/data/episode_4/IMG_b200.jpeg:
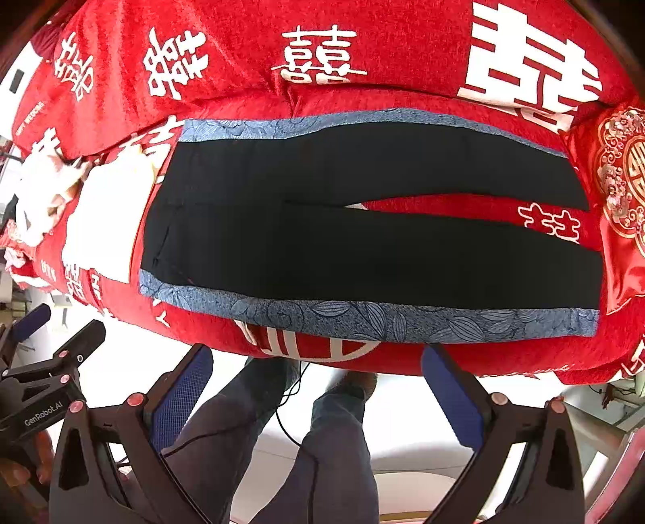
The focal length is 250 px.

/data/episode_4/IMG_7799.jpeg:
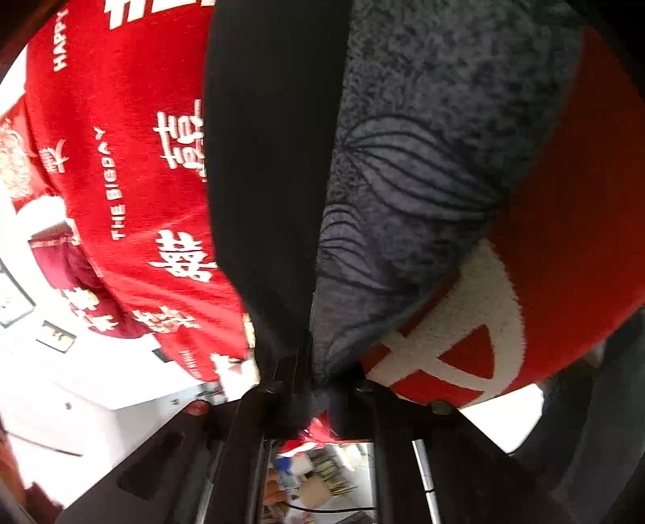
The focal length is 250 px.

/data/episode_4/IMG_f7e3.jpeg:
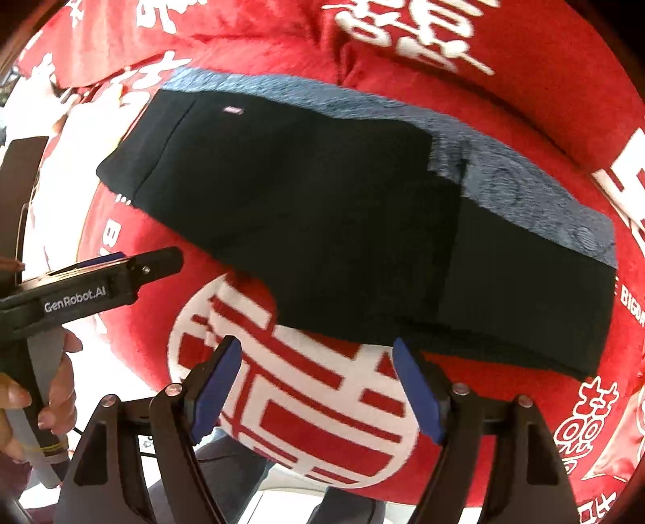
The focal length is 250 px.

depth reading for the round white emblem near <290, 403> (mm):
193
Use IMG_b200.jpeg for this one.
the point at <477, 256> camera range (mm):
272
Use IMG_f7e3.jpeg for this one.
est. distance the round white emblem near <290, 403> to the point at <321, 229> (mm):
146
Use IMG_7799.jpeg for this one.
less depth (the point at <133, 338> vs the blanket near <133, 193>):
blanket near <133, 193>
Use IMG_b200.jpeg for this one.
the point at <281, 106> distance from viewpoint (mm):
437
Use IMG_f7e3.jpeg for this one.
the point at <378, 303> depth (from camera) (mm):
169
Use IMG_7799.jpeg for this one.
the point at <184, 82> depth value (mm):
275
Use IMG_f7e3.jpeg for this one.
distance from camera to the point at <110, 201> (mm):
230
